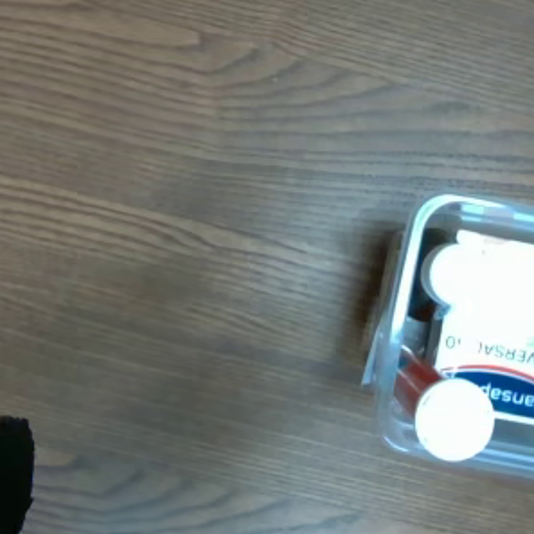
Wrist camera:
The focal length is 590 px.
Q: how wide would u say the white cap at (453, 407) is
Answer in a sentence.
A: It's about 3.3 cm across.
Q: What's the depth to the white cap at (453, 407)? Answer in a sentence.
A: It's 24.5 cm away.
